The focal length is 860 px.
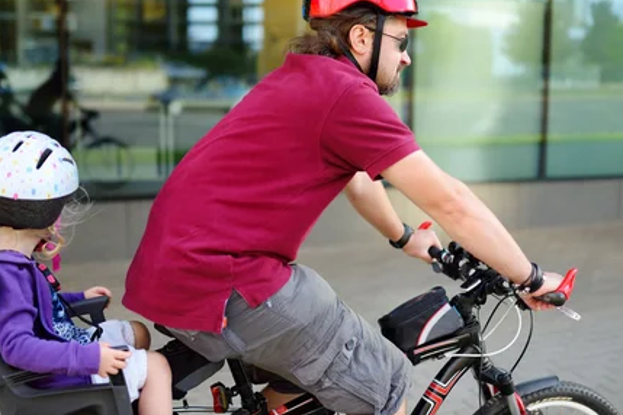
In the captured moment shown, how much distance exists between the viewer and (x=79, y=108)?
8270 mm

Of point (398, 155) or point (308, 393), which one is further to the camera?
point (308, 393)

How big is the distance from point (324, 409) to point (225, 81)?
6.57 m

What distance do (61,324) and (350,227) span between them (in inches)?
246

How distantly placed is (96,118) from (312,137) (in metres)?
6.50

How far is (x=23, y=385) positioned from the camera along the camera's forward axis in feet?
6.99

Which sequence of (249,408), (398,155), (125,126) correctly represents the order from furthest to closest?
(125,126), (249,408), (398,155)

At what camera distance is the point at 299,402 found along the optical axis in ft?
8.59

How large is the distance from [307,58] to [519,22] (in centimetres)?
777

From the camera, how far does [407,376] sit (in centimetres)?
252

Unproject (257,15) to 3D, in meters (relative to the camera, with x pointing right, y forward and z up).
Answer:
(-0.56, 8.93, 2.00)

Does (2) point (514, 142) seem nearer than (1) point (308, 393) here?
No

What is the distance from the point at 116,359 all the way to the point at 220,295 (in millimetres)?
302

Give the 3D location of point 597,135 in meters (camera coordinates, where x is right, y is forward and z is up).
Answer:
(3.34, 9.94, 0.84)

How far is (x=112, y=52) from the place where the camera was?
8.44m

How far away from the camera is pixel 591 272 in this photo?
740cm

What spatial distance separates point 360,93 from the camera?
221cm

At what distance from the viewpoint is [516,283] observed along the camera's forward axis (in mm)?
2423

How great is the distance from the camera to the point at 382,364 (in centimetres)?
245

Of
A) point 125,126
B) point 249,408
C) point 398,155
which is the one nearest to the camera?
point 398,155

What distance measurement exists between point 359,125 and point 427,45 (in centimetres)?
731

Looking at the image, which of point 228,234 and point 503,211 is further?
point 503,211

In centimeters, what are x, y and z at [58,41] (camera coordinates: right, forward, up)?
(-237, 814, 156)
